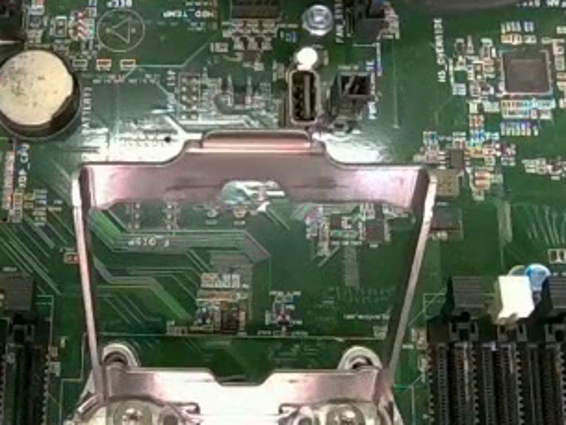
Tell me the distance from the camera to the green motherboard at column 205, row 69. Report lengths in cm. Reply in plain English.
Its depth is about 18.7 cm.
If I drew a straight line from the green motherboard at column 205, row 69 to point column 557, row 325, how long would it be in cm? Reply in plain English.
10.1 cm or so.
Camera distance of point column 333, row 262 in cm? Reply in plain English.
I'd say 17.6 cm.
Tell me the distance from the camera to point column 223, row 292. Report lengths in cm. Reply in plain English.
Roughly 17.2 cm.
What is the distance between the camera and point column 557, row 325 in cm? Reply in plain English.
Roughly 16.4 cm from the viewpoint.
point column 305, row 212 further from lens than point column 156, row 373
yes
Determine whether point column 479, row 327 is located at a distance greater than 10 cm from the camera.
yes
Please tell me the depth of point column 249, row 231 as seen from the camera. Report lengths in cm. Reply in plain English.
Looks like 17.6 cm.
